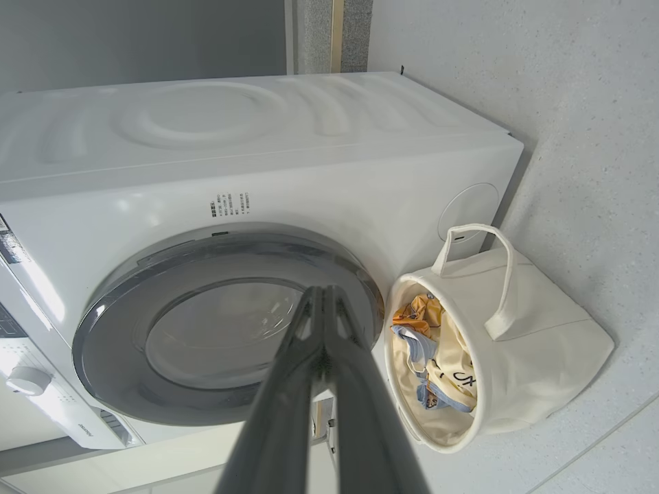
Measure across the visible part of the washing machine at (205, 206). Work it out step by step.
Real size ≈ 65.1 cm
Edge pixels: (196, 81), (221, 424)
Apparent size = √((221 - 196)² + (424 - 81)²) = 344 px
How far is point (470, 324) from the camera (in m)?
0.418
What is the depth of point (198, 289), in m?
0.480
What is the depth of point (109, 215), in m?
0.389
